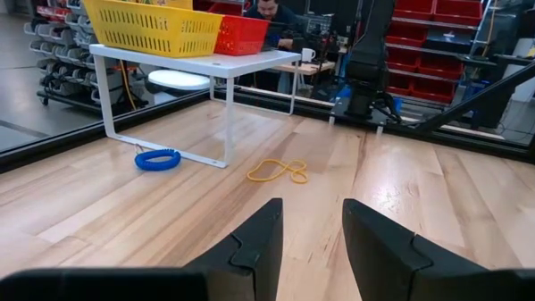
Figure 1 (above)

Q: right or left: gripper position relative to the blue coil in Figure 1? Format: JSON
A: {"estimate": "right"}
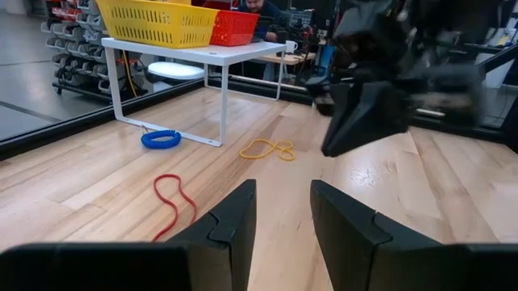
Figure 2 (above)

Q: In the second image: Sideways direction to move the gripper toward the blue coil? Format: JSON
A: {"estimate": "left"}
